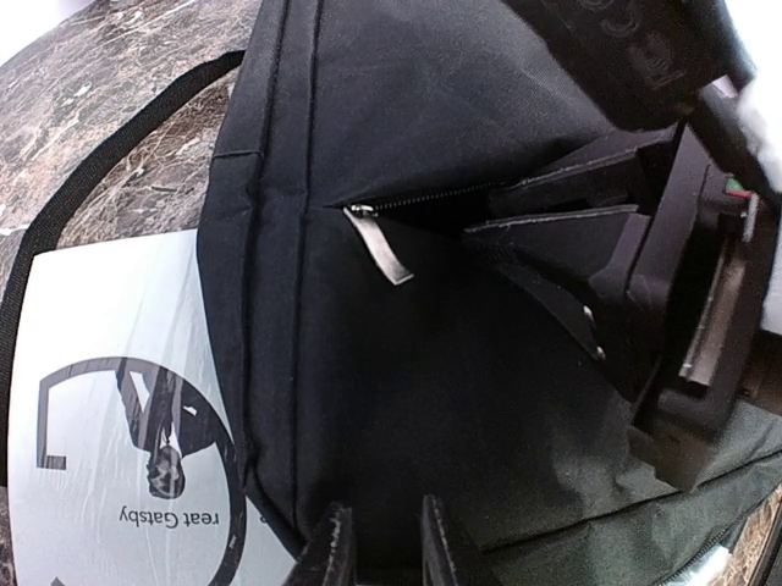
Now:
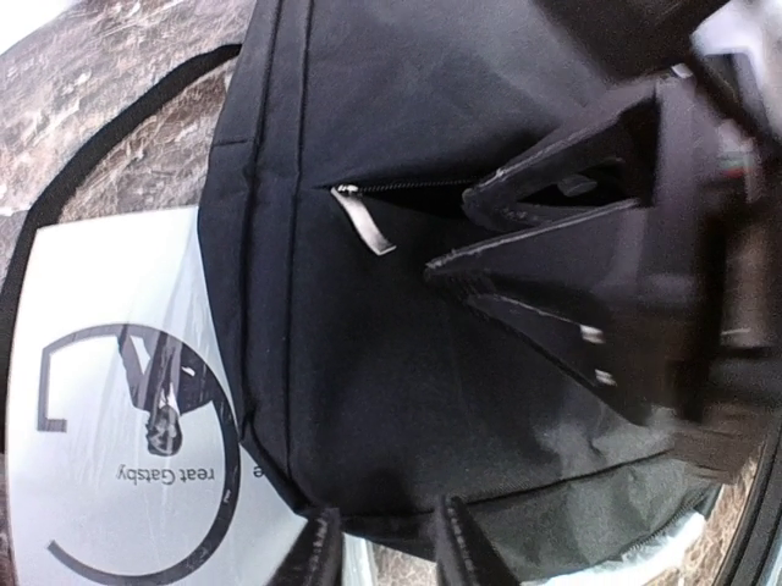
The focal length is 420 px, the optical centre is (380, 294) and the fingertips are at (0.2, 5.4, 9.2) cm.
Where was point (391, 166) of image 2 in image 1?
[408, 179]
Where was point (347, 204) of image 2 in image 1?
[361, 226]
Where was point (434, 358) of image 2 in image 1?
[452, 396]
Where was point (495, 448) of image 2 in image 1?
[516, 491]
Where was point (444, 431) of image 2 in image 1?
[462, 476]
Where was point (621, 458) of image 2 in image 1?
[645, 495]
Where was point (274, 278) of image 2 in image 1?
[280, 310]
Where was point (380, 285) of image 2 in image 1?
[396, 318]
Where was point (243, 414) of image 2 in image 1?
[245, 459]
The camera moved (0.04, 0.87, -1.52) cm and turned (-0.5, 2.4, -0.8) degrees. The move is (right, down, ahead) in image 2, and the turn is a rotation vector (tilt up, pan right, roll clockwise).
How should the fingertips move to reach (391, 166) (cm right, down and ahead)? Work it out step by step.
Match in image 1: (408, 179)
Lens distortion: too large to triangulate
Estimated depth ≈ 14.2 cm
Right of the camera ≈ 0.4 cm
Down from the camera ≈ -4.5 cm
Offset = (right, down, depth) − fingertips = (0.4, -4.5, 14.2) − (0.2, 5.4, 9.2) = (0.2, -9.9, 5.0) cm
Between the fingers? no
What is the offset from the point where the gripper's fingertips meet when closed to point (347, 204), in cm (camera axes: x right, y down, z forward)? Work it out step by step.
Match in image 1: (361, 226)
Lens distortion: small
Without the rotation = (361, 226) rotated by (0.5, -2.4, 0.8) degrees = (344, 222)
Parallax in y = 222 − 204 = 18 px
Pixels from centre = 222 − 294 = -72 px
Depth = (focal length × move down − pixels from centre × move ahead) / parallax = (420 × 0.87 − (-72) × (-1.52)) / 18 = (365.4 − 109.44) / 18 = 255.96 / 18 = 14.2 cm
Right of the camera = (x − centre x) × depth / focal length = (347 − 380) × 14.2 / 420 = -1.1 cm
Down from the camera = (y − centre y) × depth / focal length = (204 − 294) × 14.2 / 420 = -3.0 cm
Offset = (right, down, depth) − fingertips = (-1.1, -3.0, 14.2) − (0.2, 5.4, 9.2) = (-1.3, -8.4, 5.0) cm
Between the fingers? no
